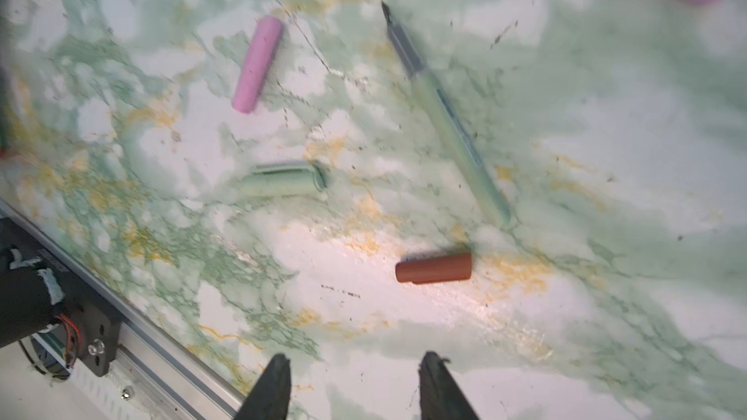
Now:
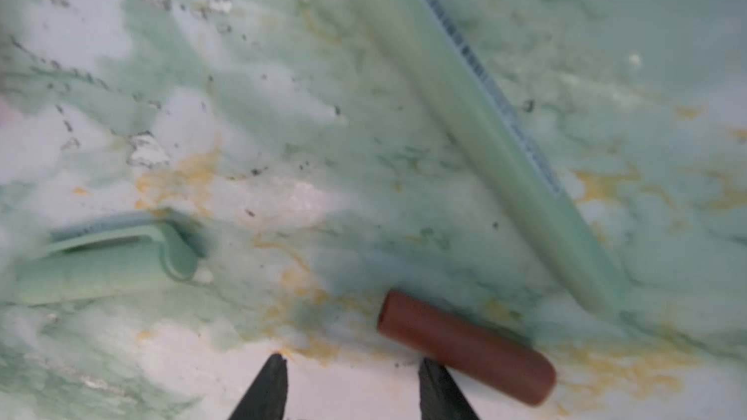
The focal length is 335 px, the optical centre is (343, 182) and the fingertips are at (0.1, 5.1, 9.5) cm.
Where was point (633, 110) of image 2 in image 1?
[515, 142]
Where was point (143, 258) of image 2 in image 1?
[304, 177]
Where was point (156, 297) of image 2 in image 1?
[295, 206]
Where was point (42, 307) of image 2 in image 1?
[234, 205]
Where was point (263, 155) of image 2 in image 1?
[365, 141]
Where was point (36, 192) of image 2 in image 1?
[258, 145]
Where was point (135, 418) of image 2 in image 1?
[256, 284]
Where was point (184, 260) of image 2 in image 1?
[320, 183]
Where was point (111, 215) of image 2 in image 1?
[289, 160]
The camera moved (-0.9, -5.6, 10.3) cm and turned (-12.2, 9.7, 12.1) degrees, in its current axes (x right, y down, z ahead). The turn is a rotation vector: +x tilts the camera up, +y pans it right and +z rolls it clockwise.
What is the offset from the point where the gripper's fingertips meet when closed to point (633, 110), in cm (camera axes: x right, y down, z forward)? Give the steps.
Match in image 1: (515, 142)
Lens distortion: small
With the camera's turn undone = (515, 142) rotated by (12.2, -9.7, -12.1) degrees = (437, 43)
Parallax in x = 437 − 633 = -196 px
Pixels from centre = 437 − 343 = 94 px
Depth = (focal length × move right − pixels from centre × move ahead) ÷ parallax = (335 × (-0.9) − 94 × 10.3) ÷ (-196) = (-301.5 − 968.2) ÷ (-196) = -1269.7 ÷ (-196) = 6.5 cm
Right of the camera = (x − centre x) × depth ÷ focal length = (633 − 343) × 6.5 ÷ 335 = 5.6 cm
Down from the camera = (y − centre y) × depth ÷ focal length = (110 − 182) × 6.5 ÷ 335 = -1.4 cm
From the fingertips = (right, down, depth) − fingertips = (5.6, -1.4, 6.5) − (0.1, 5.1, 9.5) = (5.5, -6.5, -3.0) cm
Is that point where the fingertips would close? no
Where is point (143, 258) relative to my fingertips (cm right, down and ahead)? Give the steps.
Match in image 1: (304, 177)
Lens distortion: small
With the camera's turn undone = (304, 177) rotated by (12.2, -9.7, -12.1) degrees = (235, 118)
Parallax in y = 118 − 258 = -140 px
Pixels from centre = 118 − 182 = -64 px
Depth = (focal length × move down − pixels from centre × move ahead) ÷ parallax = (335 × (-5.6) − (-64) × 10.3) ÷ (-140) = (-1876 − (-659.2)) ÷ (-140) = -1216.8 ÷ (-140) = 8.7 cm
Right of the camera ≈ -5.3 cm
Down from the camera ≈ 1.8 cm
From the fingertips = (right, down, depth) − fingertips = (-5.3, 1.8, 8.7) − (0.1, 5.1, 9.5) = (-5.4, -3.3, -0.8) cm
Is that point where the fingertips would close? no
